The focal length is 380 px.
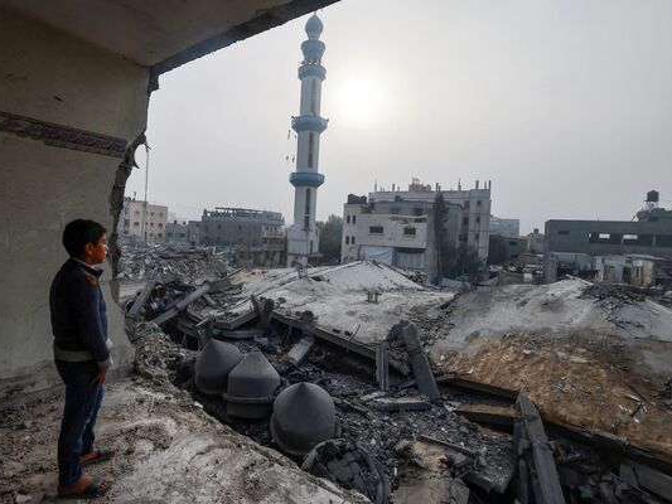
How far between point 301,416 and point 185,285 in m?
7.99

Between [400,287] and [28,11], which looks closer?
[28,11]

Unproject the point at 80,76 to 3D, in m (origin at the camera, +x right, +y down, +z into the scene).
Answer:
(-2.17, -1.49, 3.16)

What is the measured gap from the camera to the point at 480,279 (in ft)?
113

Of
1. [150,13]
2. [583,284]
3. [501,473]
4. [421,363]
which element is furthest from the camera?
[583,284]

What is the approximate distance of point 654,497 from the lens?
5.20 m

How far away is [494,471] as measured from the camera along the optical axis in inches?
210

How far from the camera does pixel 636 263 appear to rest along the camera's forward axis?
26.8 meters

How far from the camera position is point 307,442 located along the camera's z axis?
16.2 feet

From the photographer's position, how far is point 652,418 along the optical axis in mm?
5874

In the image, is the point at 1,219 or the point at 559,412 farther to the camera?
the point at 559,412

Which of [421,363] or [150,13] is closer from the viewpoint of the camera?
[150,13]

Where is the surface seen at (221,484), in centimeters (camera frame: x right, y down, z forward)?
(-71, 143, 233)

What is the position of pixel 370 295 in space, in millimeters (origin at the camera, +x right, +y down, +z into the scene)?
(1139, 1481, 12993)

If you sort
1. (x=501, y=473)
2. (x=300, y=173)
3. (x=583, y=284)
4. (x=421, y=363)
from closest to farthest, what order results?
1. (x=501, y=473)
2. (x=421, y=363)
3. (x=583, y=284)
4. (x=300, y=173)

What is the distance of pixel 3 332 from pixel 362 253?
110 ft

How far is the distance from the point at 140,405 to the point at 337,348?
592 cm

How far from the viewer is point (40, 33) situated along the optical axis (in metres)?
2.89

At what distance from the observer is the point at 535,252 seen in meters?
47.1

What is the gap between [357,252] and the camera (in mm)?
36501

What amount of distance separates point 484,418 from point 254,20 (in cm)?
661

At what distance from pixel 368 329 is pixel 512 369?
136 inches

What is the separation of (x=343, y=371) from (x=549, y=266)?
79.3 feet
